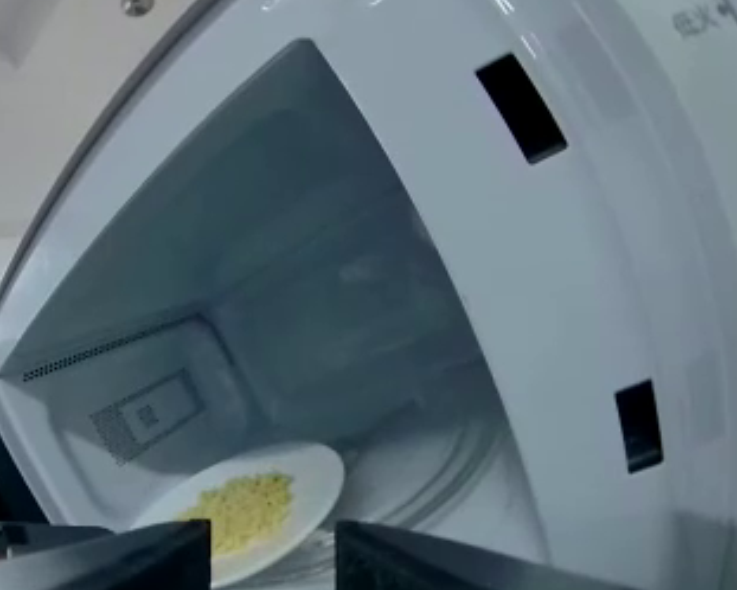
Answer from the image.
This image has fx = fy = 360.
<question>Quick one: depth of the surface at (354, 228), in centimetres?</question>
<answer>about 36.4 centimetres</answer>
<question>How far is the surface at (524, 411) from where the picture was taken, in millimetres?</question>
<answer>about 90 millimetres</answer>
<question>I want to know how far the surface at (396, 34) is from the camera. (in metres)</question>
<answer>about 0.076 metres</answer>
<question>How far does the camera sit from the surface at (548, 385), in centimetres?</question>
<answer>about 8.7 centimetres</answer>
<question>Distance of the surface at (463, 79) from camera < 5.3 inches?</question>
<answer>yes</answer>
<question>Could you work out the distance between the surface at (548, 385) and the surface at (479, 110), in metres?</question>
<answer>about 0.065 metres</answer>
